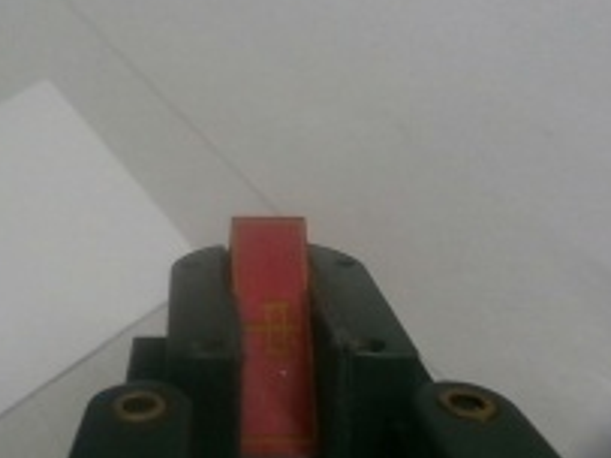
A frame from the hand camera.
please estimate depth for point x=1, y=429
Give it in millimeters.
about 165 millimeters
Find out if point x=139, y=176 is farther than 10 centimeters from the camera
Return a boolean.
true
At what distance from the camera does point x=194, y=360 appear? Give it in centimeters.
about 7.5 centimeters
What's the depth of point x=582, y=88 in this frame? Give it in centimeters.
about 24.0 centimeters
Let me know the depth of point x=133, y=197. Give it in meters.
about 0.208 meters
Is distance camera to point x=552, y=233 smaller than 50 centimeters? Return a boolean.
true
